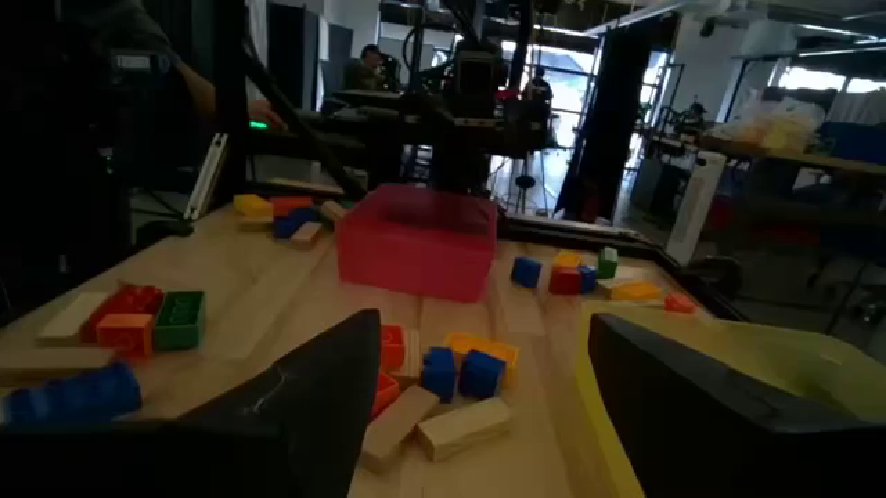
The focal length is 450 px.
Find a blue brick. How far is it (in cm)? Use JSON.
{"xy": [481, 378], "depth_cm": 35.1}
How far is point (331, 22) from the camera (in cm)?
473.1
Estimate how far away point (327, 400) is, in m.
0.074
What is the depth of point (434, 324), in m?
0.467
